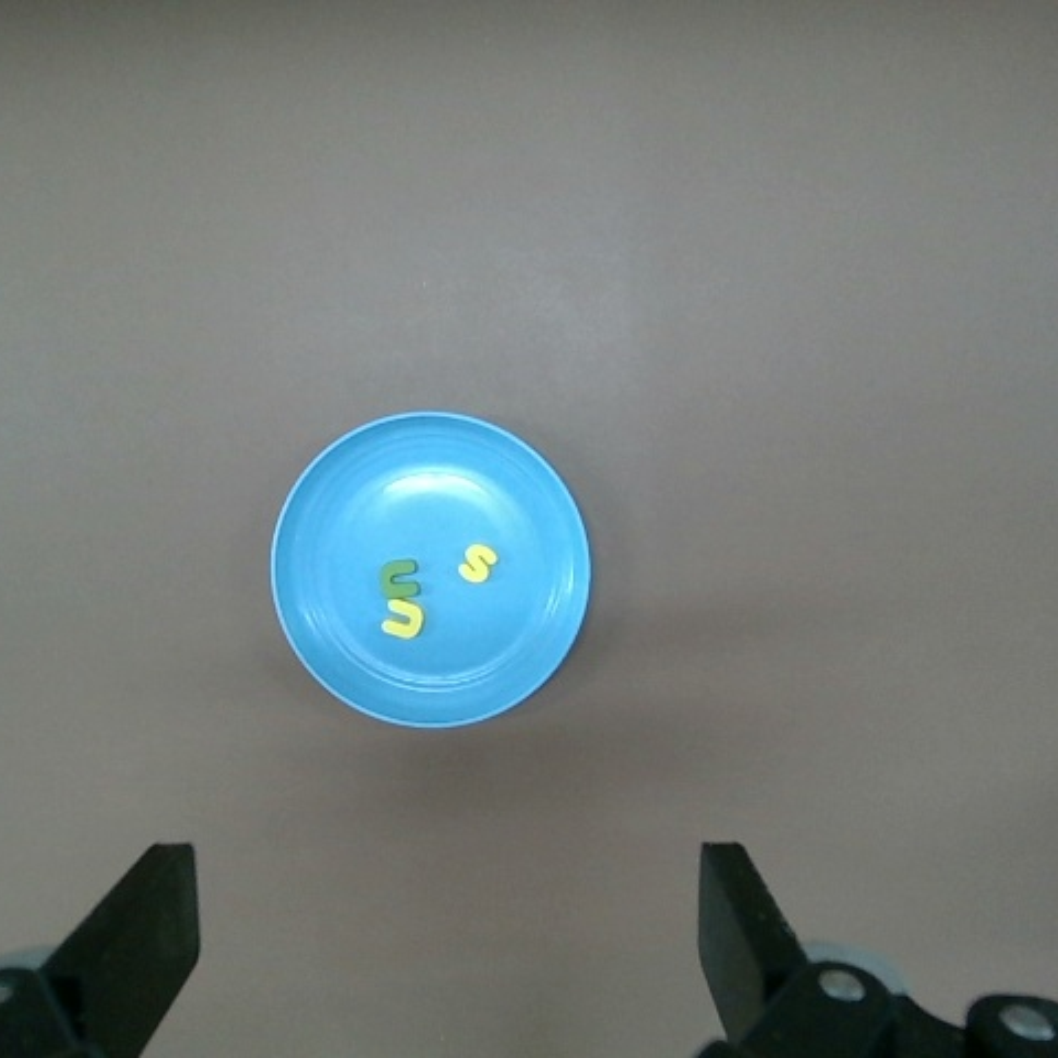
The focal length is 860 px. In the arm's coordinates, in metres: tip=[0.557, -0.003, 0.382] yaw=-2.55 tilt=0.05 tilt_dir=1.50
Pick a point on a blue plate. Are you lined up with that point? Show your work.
Blue plate: at (437, 644)
Going straight down, the gripper lands at: (508, 558)
Offset right in the picture ≈ -0.046 m
Offset up in the picture ≈ -0.054 m
Picture right, in the arm's axes = (cos(yaw), sin(yaw)) = (cos(-2.55), sin(-2.55)) = (-0.830, -0.558)
Picture up, in the arm's axes = (-sin(yaw), cos(yaw)) = (0.558, -0.830)
Move = offset right × picture right + offset up × picture up = -0.046 × (-0.830, -0.558) + (-0.054) × (0.558, -0.830) = (0.008, 0.070) m
New position = tip + move = (0.557, -0.003) + (0.008, 0.070) = (0.565, 0.067) m
Length of the move = √(0.008² + 0.070²) = 0.070 m
Lined up (within 0.02 m)? 0.070 ≥ 0.02, so no
